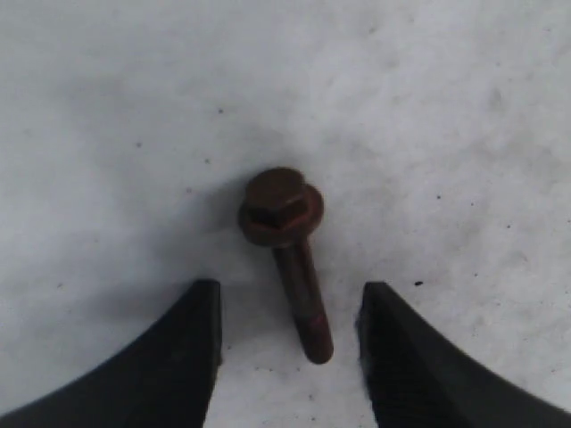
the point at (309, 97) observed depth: 9.7cm
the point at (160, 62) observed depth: 8.3cm
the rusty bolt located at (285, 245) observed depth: 9.8cm
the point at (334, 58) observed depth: 9.4cm
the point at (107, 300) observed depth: 10.8cm
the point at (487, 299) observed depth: 16.3cm
